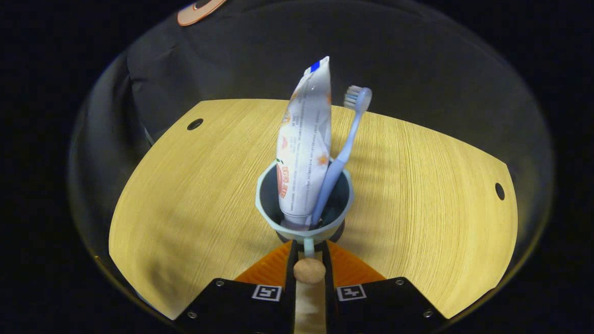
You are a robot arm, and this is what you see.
In camera coordinates, the point at x=396, y=173 has a depth of 231mm.
From the lens, the table @ x=184, y=201 is about 244mm away.
The image puts the point at x=241, y=97 at a depth of 435mm.
